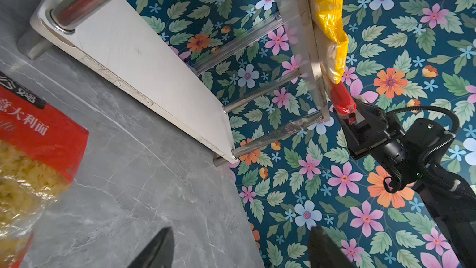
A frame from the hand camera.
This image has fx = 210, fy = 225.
In the left-right direction, the red spaghetti pack @ x=21, y=143 is displaced from the claw by 19.6 cm to the left.
Projected onto the approach axis, the distance from the fingertips to the red spaghetti pack @ x=21, y=143 comes to 9.7 cm.
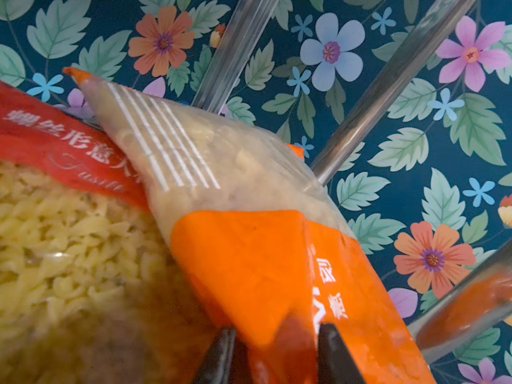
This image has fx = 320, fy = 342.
In the left-right direction, the orange macaroni bag @ x=267, y=252 is displaced from the claw by 0.3 cm to the left.
Projected onto the approach axis, the distance from the fingertips to the orange macaroni bag @ x=267, y=252 comes to 2.5 cm.
